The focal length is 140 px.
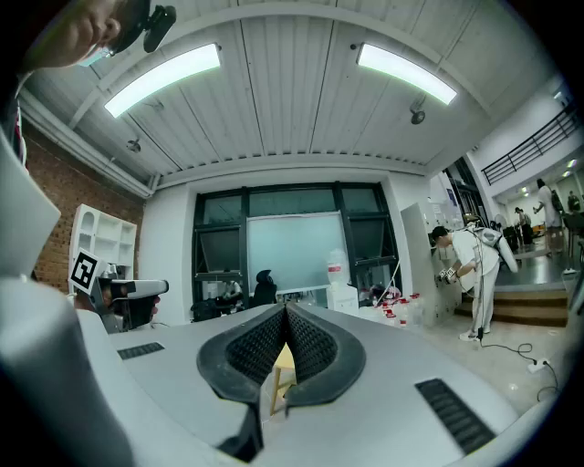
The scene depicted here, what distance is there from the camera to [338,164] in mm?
2068

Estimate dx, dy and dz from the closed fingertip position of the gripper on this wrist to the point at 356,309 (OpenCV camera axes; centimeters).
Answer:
(79.2, 81.3, 129.8)

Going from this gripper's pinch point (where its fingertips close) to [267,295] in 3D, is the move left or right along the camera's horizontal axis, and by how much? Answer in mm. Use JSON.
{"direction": "left", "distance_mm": 235}

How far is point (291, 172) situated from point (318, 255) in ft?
4.605

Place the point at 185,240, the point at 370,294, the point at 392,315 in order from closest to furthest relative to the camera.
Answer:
the point at 392,315
the point at 185,240
the point at 370,294

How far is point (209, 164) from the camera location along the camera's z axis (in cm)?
200.6

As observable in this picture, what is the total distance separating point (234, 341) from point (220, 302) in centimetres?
235.9

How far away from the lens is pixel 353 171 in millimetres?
2115

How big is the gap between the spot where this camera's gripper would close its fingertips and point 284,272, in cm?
208.5

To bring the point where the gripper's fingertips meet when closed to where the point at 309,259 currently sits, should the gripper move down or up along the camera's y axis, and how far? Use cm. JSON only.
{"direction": "down", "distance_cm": 33.4}

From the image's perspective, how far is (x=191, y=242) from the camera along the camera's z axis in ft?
6.740

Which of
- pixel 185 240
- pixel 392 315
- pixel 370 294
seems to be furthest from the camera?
pixel 370 294

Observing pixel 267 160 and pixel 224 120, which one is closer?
pixel 224 120

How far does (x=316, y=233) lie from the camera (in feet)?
7.407

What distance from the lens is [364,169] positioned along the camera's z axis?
6.965 ft

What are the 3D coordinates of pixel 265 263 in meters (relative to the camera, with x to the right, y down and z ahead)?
(-0.361, 0.441, 2.145)

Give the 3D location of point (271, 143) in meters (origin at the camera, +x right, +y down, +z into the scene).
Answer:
(-0.254, -1.340, 1.797)

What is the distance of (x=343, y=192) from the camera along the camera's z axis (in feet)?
8.189

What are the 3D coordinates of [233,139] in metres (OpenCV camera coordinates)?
(-0.774, -1.341, 1.622)

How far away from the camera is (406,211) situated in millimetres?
1806

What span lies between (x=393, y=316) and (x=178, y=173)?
12.653 feet

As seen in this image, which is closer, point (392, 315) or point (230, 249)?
point (392, 315)

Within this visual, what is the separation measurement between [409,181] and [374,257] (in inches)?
65.52

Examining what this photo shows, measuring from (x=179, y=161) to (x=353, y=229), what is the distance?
3.211m

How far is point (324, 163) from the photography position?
2.061 meters

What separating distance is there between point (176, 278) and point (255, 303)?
1.298 metres

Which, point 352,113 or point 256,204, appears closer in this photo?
point 352,113
